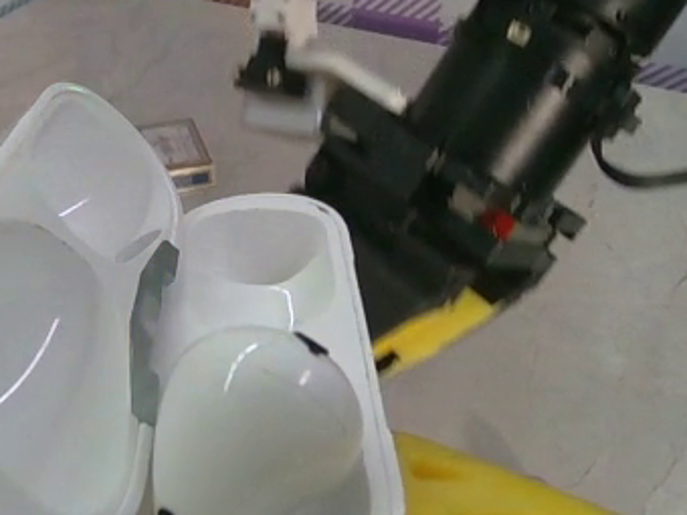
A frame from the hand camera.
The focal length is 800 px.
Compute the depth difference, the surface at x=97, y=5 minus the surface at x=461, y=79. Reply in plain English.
Looks like 18.6 inches.
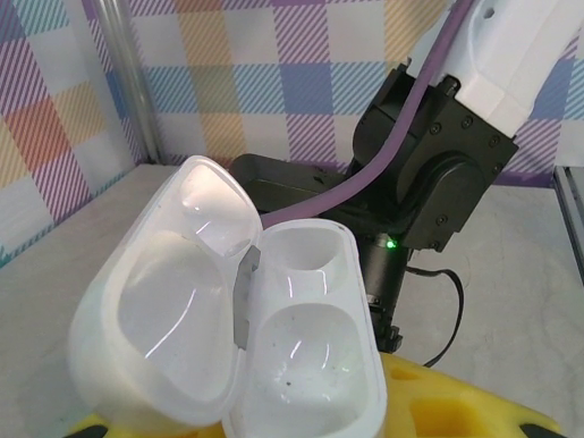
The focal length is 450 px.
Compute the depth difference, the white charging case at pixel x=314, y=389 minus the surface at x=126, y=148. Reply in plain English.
Looks like -31.5 inches.
